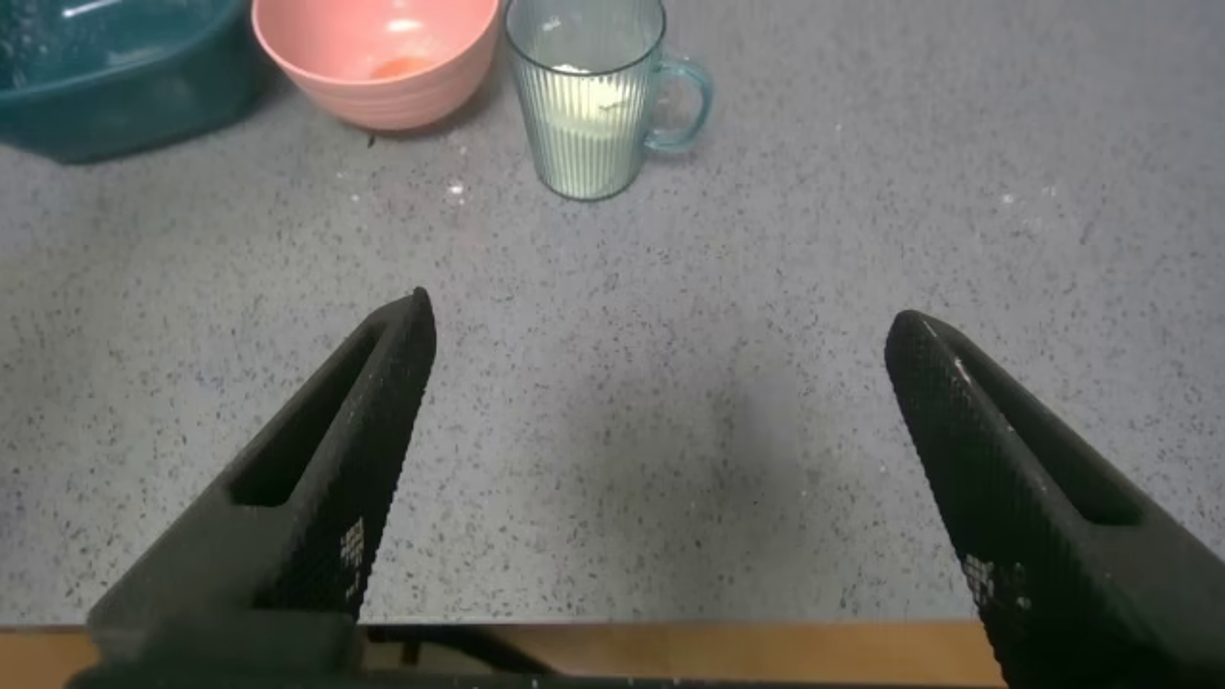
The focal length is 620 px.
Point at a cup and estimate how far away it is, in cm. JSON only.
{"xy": [594, 46], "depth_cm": 36.4}
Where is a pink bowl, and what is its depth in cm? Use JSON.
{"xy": [385, 58], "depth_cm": 44.3}
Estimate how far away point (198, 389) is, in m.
0.34
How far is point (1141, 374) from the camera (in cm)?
35.7
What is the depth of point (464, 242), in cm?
38.7
